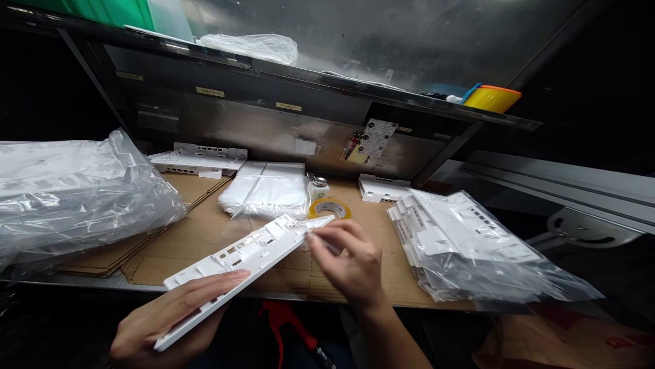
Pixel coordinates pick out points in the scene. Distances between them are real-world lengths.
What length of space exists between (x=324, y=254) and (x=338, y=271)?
0.085 ft

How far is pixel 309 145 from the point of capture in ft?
1.834

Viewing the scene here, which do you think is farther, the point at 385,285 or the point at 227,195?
the point at 227,195

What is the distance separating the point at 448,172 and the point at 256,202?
884 millimetres

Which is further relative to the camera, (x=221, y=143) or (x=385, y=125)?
(x=221, y=143)

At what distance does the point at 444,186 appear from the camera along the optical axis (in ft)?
2.759

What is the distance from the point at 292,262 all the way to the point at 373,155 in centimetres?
51.3

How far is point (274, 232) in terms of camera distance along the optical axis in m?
0.329

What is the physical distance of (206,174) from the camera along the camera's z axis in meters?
0.489

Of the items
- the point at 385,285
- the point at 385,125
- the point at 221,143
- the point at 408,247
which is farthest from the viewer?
the point at 221,143

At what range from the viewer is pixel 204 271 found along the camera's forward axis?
25.0 centimetres

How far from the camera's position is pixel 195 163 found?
0.476m

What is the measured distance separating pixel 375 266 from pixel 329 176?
1.781ft

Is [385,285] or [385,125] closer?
[385,285]

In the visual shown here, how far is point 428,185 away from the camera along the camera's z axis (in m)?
0.870

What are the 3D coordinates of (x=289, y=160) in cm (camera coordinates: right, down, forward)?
(-13.5, -12.9, 60.5)

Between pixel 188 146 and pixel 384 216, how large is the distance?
2.382ft

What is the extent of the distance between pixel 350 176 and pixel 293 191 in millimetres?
306

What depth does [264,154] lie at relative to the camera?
1.956 ft

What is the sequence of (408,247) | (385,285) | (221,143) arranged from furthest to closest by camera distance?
(221,143), (408,247), (385,285)

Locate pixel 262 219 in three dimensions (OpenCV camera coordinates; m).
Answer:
(-0.150, 0.108, 0.383)

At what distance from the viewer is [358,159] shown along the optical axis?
0.615 m

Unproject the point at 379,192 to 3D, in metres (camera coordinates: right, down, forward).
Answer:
(0.191, 0.031, 0.565)
